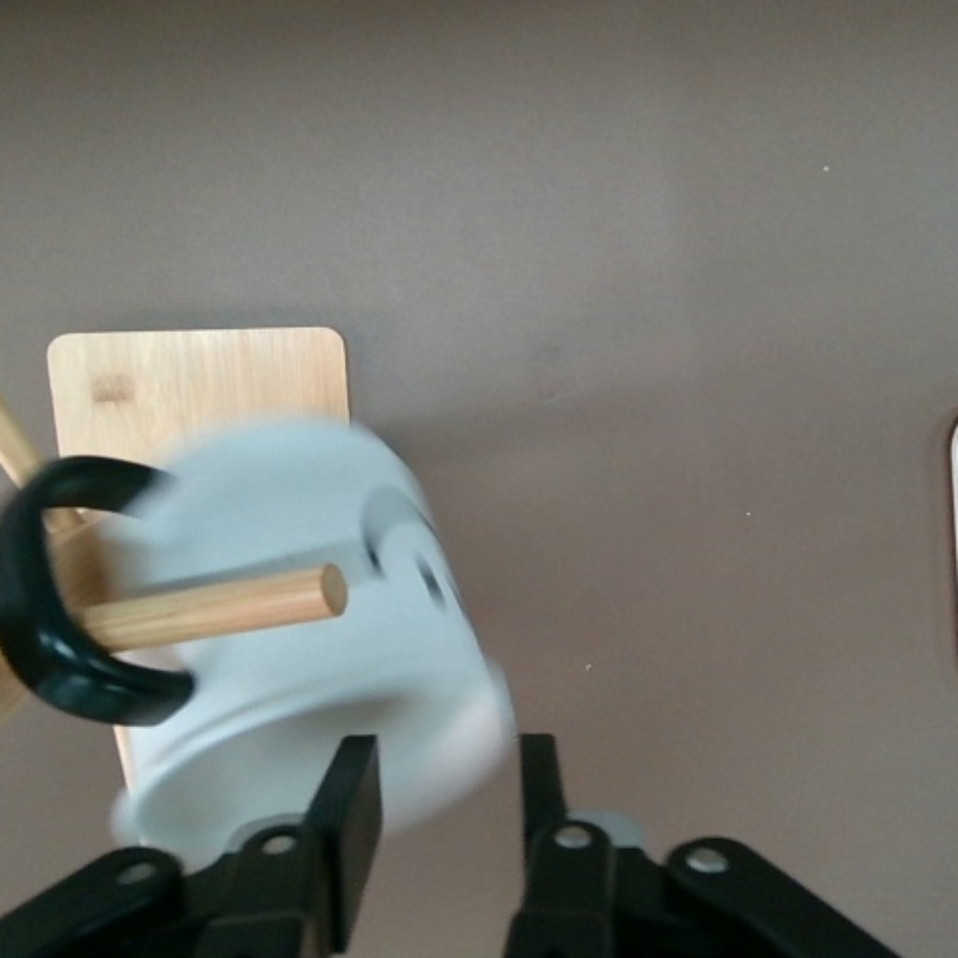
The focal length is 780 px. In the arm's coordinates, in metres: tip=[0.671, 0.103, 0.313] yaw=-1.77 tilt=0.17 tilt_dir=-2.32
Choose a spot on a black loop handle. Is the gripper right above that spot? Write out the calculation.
Black loop handle: at (56, 659)
Where the gripper would land: (441, 720)
Error right in the picture ≈ -0.074 m
Error up in the picture ≈ 0.034 m
Picture right, in the arm's axes = (cos(yaw), sin(yaw)) = (cos(-1.77), sin(-1.77)) = (-0.198, -0.980)
Picture up, in the arm's axes = (-sin(yaw), cos(yaw)) = (0.980, -0.198)
Move = error right * picture right + error up * picture up = -0.074 * (-0.198, -0.980) + 0.034 * (0.980, -0.198) = (0.048, 0.066) m
Target = tip + move = (0.671, 0.103) + (0.048, 0.066) = (0.719, 0.169) m
Distance to move = sqrt(0.048^2 + 0.066^2) = 0.082 m
Lined up (within 0.02 m)? 0.082 >= 0.02, so no
